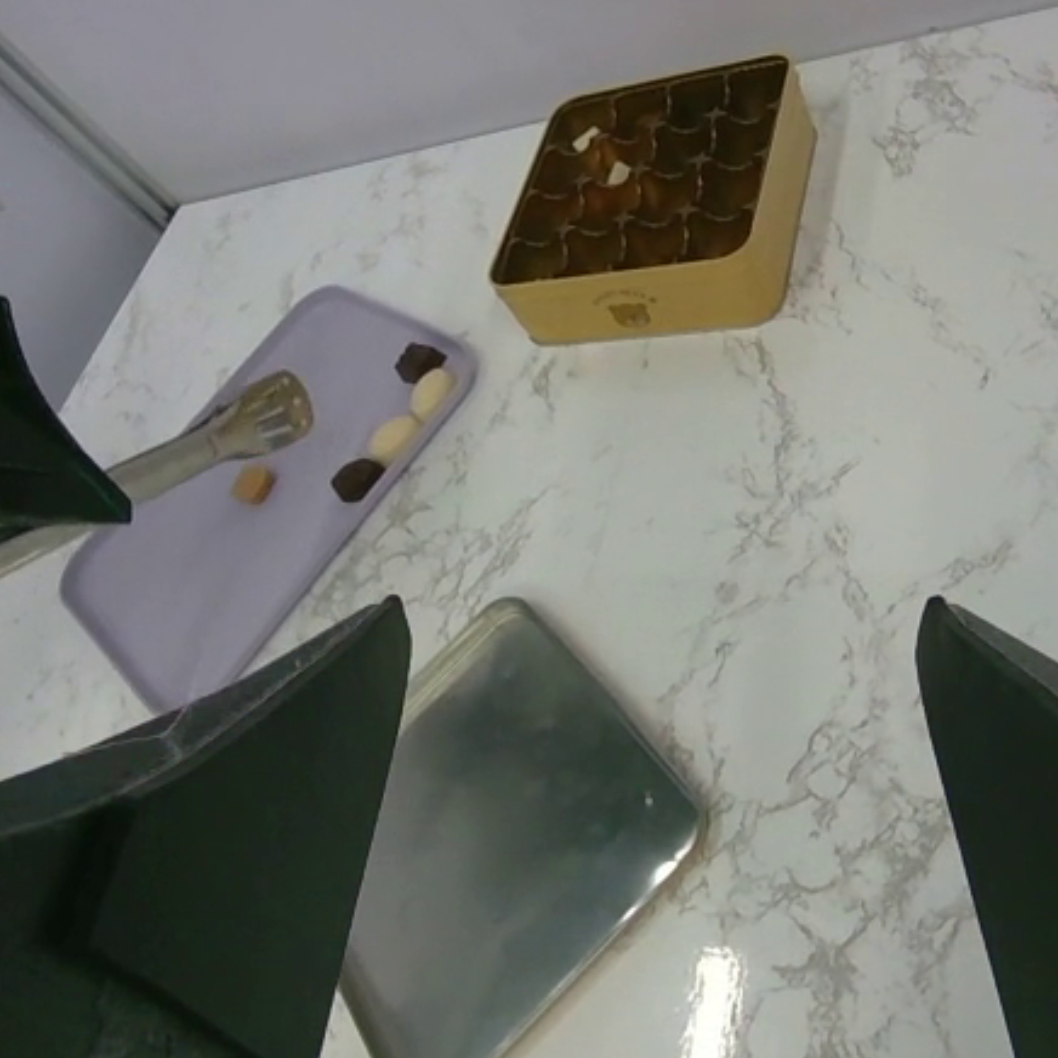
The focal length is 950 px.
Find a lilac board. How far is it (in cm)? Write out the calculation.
Location: (180, 590)
Opposite edges: (115, 663), (414, 321)
Size in pixels = sqrt((414 - 115)^2 + (663 - 321)^2) = 454 px
True size ≈ 31.0 cm
Distance = focal length * true size / size in pixels = 950 * 31.0 / 454 = 64.9 cm
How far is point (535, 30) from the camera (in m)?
0.725
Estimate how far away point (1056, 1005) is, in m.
0.097
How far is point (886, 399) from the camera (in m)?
0.508
